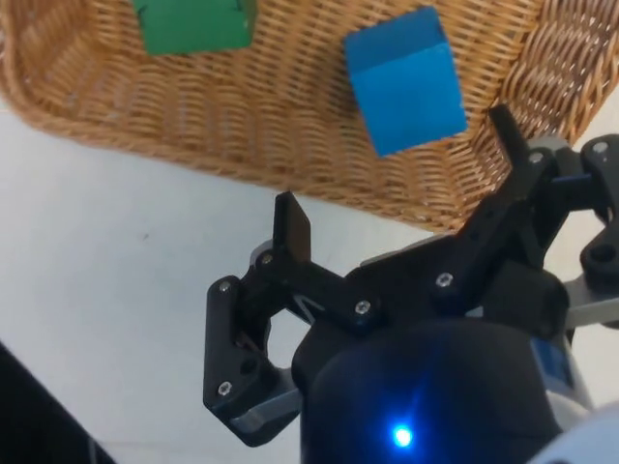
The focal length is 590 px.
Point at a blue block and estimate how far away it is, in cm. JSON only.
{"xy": [400, 58], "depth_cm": 27.4}
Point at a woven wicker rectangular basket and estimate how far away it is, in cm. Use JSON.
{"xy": [265, 113], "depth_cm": 34.7}
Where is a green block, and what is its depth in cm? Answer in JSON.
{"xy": [177, 26], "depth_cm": 27.0}
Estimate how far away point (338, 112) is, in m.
0.359
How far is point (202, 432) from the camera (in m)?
0.621
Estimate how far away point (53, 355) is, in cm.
53.8
